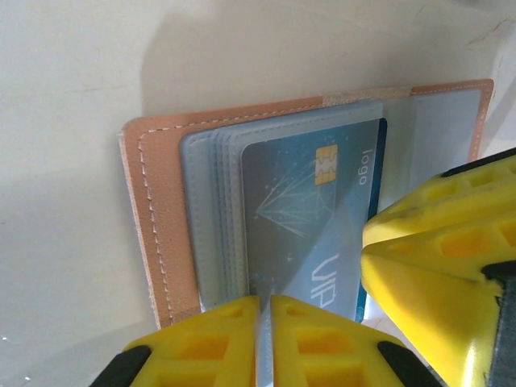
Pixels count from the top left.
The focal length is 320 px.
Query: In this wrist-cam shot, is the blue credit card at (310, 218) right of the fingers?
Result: Yes
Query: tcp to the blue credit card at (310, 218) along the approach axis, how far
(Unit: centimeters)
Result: Approx. 1.1 centimeters
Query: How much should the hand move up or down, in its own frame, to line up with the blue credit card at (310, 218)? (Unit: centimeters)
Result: Up 2.5 centimeters
